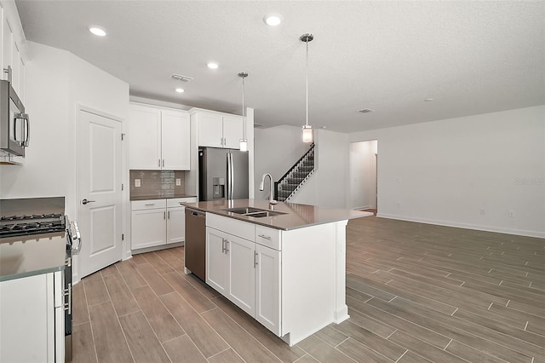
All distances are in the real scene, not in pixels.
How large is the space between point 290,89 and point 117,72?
2.44 metres

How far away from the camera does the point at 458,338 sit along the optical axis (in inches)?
80.4

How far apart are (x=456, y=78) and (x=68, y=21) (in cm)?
456

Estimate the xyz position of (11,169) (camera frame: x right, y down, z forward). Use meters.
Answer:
(-2.52, -0.11, 2.59)

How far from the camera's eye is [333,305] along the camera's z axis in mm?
2301

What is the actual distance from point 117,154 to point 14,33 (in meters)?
1.78

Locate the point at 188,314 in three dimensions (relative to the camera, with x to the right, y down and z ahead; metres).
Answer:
(-0.75, 1.19, 2.40)

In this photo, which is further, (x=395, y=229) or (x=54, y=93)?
(x=395, y=229)

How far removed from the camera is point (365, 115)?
6078 millimetres

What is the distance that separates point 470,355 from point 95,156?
4.17 m

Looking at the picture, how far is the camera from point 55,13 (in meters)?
2.26

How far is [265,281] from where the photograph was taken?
2066mm

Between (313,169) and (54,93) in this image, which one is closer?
(54,93)

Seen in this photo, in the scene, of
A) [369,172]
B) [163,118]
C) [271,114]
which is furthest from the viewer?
[369,172]

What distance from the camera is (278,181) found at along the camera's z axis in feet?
27.7

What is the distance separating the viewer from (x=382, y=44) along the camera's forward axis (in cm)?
278

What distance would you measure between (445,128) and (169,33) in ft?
21.4

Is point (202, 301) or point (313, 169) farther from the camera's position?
point (313, 169)

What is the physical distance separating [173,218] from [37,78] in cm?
250

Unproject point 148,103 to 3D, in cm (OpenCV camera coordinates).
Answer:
(-218, -137, 471)

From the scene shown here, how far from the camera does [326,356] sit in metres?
1.84

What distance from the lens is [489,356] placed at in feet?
6.03

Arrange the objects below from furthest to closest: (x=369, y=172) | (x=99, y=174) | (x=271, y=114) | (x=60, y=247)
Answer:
(x=369, y=172) → (x=271, y=114) → (x=99, y=174) → (x=60, y=247)
